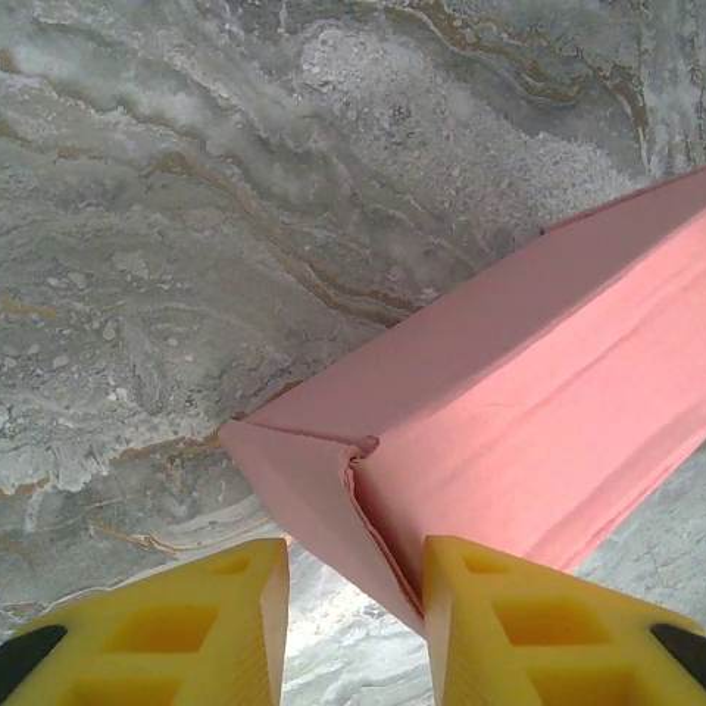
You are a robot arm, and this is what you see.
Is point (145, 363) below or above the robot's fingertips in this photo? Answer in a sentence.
Point (145, 363) appears above the robot's fingertips in the photo.
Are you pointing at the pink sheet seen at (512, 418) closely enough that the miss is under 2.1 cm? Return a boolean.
false
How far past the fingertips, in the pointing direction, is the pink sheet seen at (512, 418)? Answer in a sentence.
The pink sheet seen at (512, 418) lies ahead of the gripper tips, along the gripper axis, by 19 mm.
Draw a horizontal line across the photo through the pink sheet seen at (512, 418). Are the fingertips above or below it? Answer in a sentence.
In the photo, the fingertips are below the pink sheet seen at (512, 418).
